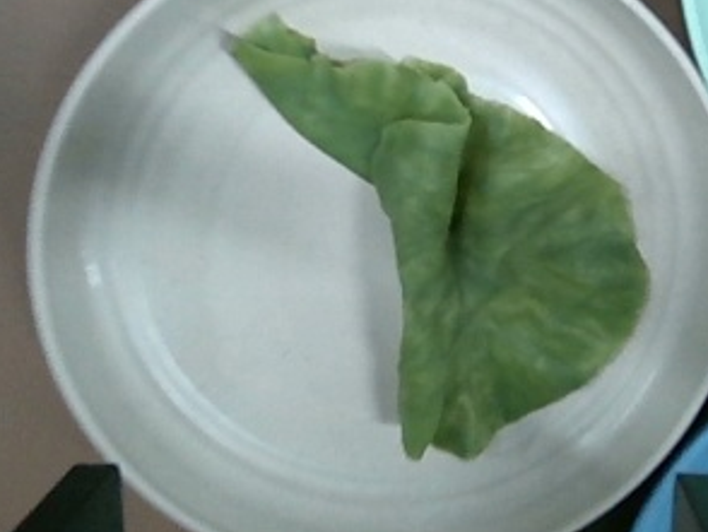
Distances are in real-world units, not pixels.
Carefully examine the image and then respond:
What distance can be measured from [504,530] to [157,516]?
0.113 metres

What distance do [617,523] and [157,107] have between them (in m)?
0.203

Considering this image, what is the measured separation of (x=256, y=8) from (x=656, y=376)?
160 mm

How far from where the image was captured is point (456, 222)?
0.264 m

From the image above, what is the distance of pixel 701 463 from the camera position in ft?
0.935

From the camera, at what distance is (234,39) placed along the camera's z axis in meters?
0.258

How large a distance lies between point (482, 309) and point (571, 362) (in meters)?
0.035

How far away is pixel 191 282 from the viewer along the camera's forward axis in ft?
0.939

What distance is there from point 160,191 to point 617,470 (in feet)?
0.528

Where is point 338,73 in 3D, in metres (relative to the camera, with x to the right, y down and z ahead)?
(-0.004, -0.053, 0.254)

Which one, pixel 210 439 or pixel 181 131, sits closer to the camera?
pixel 181 131

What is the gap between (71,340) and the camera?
0.275 meters

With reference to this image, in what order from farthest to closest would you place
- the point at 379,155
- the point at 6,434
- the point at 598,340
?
1. the point at 6,434
2. the point at 598,340
3. the point at 379,155

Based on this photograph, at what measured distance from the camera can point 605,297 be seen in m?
0.278

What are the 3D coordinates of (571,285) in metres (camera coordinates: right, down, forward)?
(0.066, 0.006, 0.277)

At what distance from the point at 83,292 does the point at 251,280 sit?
0.047 meters

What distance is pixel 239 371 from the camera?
29.5 centimetres

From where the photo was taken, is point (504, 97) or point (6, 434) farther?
point (6, 434)

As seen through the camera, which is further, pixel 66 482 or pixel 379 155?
pixel 379 155

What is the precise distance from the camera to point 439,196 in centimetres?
25.3

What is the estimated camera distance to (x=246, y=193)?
27.8cm

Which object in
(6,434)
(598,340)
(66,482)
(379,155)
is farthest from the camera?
(6,434)

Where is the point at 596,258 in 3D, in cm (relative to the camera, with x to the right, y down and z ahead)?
(7.2, -0.2, 27.3)
